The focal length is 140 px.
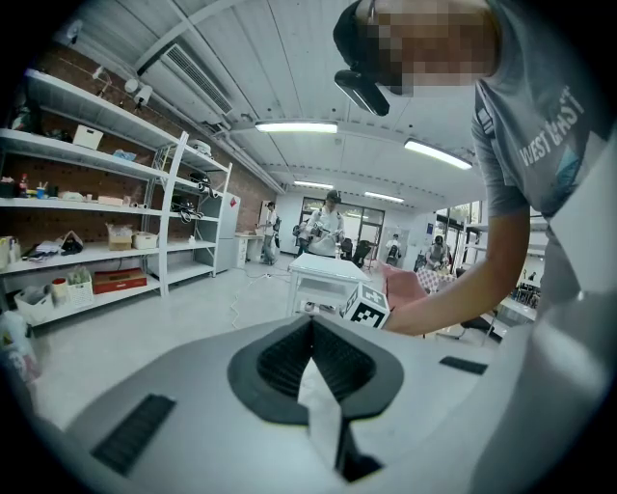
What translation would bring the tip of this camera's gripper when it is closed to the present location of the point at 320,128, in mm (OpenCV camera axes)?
(137, -1624, 1537)

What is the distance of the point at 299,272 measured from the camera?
101.7cm

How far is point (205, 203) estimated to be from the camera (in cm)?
218.8

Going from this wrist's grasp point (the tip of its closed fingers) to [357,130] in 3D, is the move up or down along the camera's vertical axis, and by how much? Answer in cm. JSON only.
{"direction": "up", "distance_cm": 175.3}

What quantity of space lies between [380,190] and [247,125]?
3.836m

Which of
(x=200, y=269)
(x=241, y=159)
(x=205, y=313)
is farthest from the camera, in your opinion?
(x=241, y=159)

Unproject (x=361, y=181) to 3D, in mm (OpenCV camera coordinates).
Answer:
(1398, -1735, 3662)

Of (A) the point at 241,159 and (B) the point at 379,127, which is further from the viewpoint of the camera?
(A) the point at 241,159

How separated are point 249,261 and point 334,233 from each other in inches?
108.09

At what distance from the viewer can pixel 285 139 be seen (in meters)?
2.555

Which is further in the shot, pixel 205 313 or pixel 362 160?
pixel 362 160

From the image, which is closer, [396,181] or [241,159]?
[241,159]

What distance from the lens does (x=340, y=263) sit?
1.457 metres

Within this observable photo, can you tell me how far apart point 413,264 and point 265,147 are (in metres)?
5.870

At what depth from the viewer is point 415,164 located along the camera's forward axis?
236.4cm

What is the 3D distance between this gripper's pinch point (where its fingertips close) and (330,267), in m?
1.105

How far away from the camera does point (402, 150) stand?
2.121 metres

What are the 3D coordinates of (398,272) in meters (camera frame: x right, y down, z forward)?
(0.877, 0.269, 1.294)

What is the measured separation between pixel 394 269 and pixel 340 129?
205.9 cm

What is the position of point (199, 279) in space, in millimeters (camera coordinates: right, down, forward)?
(-1804, 555, 2007)

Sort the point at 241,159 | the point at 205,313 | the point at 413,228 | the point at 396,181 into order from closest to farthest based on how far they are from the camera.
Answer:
the point at 205,313 → the point at 241,159 → the point at 396,181 → the point at 413,228

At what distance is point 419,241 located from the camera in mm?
4521

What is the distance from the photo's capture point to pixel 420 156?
6.814ft

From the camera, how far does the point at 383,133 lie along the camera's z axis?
1725 millimetres

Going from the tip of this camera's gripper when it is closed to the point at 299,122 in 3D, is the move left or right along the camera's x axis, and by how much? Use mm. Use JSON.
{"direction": "left", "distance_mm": 146}

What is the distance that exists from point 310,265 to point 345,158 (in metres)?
2.925

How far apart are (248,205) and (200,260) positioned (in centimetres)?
219.5
